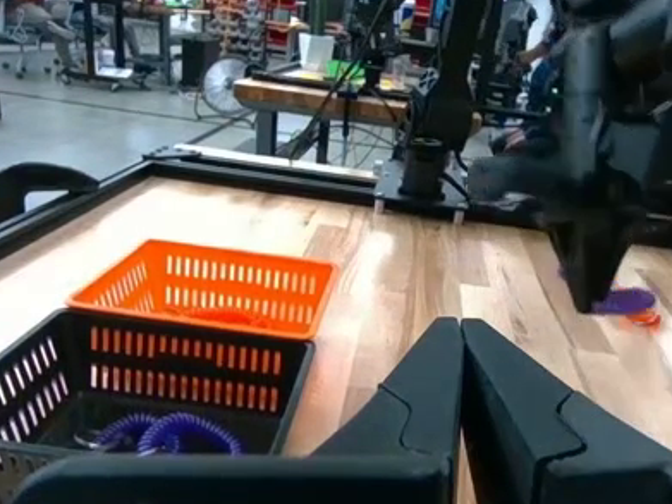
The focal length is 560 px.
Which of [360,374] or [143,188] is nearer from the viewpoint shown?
[360,374]

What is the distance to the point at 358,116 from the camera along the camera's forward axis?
4.504 feet

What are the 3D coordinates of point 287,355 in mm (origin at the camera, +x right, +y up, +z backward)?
(-28, -63, -348)

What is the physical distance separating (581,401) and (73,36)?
438.4cm

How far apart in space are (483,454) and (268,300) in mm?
385

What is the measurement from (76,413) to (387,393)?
335mm

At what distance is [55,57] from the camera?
406.4cm

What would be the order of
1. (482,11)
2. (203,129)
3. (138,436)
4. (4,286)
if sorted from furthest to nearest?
(203,129) → (482,11) → (4,286) → (138,436)

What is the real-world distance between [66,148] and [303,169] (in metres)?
2.65

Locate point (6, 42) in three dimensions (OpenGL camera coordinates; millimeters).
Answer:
(-1991, 1283, -3699)

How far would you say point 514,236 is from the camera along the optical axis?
0.70m

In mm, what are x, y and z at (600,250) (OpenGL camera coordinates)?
(192, 1, -382)

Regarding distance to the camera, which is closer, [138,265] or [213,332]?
[213,332]

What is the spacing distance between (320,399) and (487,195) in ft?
0.59

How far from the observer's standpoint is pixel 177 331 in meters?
0.35

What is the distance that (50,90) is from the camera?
4.27 metres

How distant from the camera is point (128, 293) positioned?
43.5 cm

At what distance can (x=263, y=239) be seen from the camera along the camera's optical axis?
630mm

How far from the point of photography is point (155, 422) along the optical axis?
32.9 centimetres

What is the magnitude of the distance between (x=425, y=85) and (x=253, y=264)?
356 mm

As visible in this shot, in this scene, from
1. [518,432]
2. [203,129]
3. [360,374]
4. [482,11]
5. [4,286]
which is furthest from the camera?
[203,129]

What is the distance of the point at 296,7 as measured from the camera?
9.425 feet

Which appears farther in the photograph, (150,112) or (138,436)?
(150,112)
